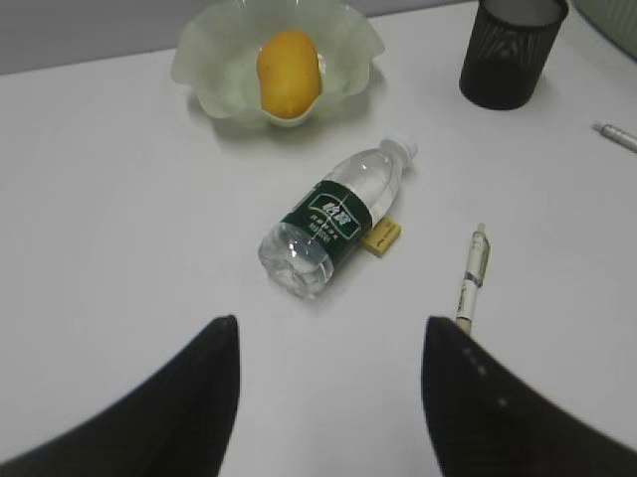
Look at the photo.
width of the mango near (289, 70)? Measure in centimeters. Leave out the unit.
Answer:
6.0
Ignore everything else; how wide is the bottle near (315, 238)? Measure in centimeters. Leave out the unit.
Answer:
5.5
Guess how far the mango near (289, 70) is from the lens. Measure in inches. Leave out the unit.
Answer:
18.9
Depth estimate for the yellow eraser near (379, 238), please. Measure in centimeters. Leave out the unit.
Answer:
40.8
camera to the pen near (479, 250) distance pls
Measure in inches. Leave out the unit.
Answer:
15.8
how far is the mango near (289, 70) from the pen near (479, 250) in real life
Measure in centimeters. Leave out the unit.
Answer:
24.8
